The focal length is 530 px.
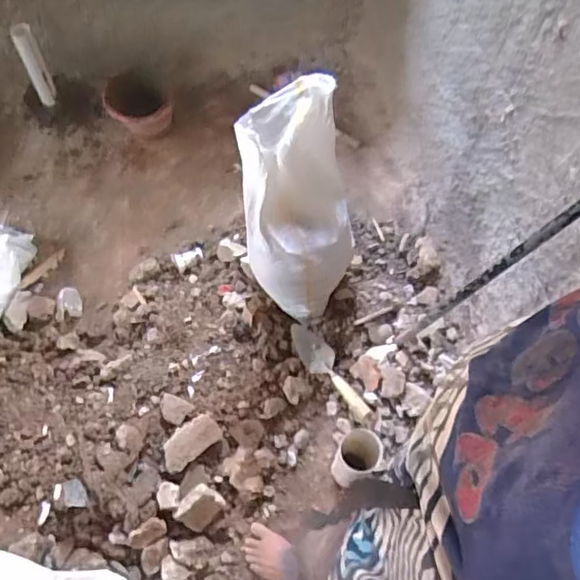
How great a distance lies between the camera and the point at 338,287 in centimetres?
146.8

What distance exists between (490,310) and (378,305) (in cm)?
28.8

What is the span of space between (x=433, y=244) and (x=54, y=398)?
108.9 centimetres

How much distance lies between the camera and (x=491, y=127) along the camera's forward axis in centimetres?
118.5

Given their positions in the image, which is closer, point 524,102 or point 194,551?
point 524,102

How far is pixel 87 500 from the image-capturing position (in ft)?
3.642

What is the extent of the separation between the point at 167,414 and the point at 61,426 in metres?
0.242

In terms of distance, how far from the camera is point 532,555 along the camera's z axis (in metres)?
0.210

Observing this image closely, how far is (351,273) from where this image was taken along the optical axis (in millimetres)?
1508

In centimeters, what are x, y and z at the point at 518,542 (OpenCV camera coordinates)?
(9.5, 10.5, 22.0)

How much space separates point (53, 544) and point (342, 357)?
77.9 centimetres

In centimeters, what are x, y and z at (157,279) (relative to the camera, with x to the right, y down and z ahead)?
(-37.8, -3.1, 150.6)

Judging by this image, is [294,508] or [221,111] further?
[221,111]

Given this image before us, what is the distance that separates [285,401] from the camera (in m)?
1.356

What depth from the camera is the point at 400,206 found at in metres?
1.605

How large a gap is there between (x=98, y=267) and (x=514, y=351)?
4.614 ft

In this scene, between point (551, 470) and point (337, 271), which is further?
point (337, 271)

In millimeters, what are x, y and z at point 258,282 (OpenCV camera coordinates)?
(-86, -20, 1441)

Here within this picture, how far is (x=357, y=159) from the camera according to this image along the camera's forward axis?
1668mm

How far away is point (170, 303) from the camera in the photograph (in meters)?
1.451

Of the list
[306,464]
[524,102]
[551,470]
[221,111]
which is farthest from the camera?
[221,111]

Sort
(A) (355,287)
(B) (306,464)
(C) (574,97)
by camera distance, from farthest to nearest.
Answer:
(A) (355,287)
(B) (306,464)
(C) (574,97)

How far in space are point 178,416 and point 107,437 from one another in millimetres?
167
